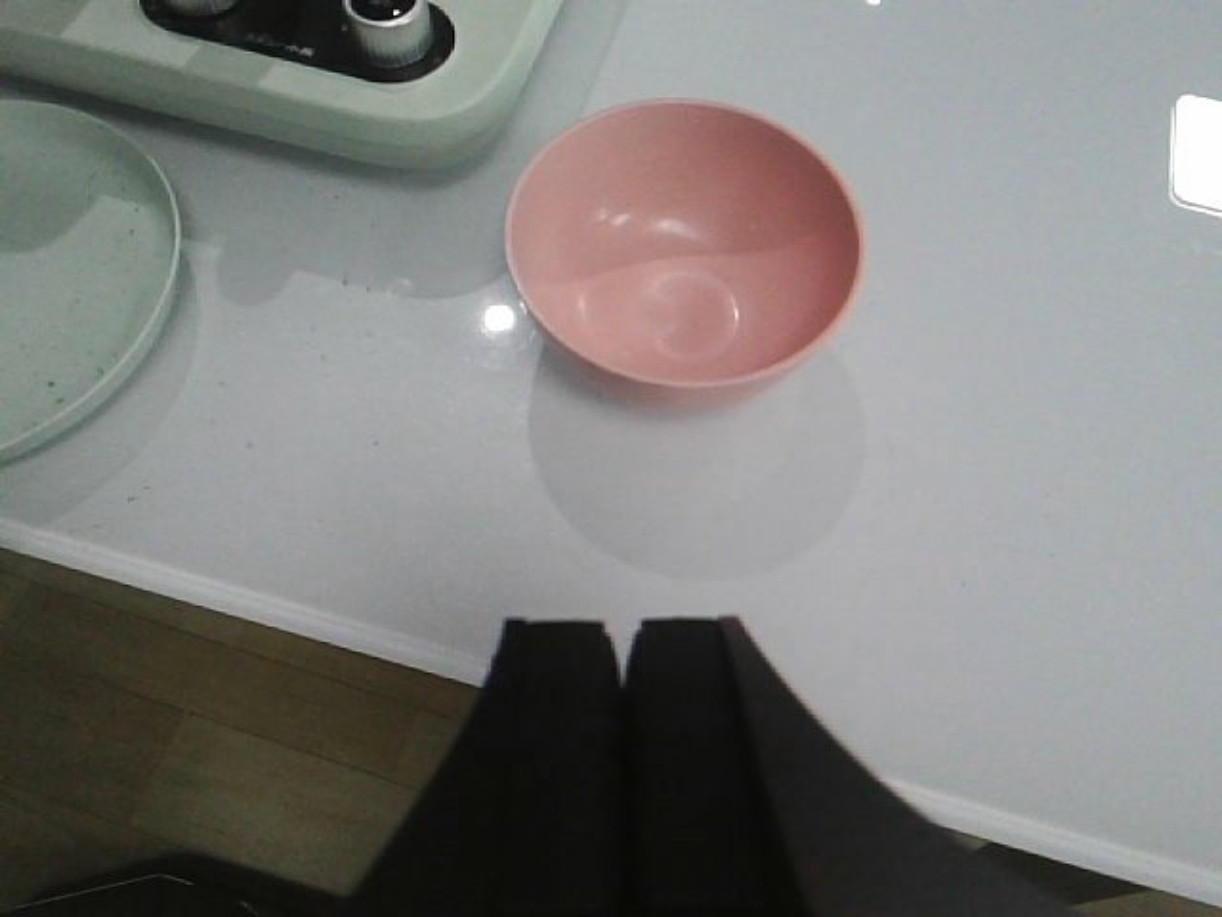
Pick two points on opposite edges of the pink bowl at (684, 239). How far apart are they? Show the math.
Real size ≈ 13.4 cm
Opposite edges: (506, 244), (860, 244)
Size in pixels = 860 - 506 = 354 px
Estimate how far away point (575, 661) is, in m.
0.100
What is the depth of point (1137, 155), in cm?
45.2
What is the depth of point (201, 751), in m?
1.074
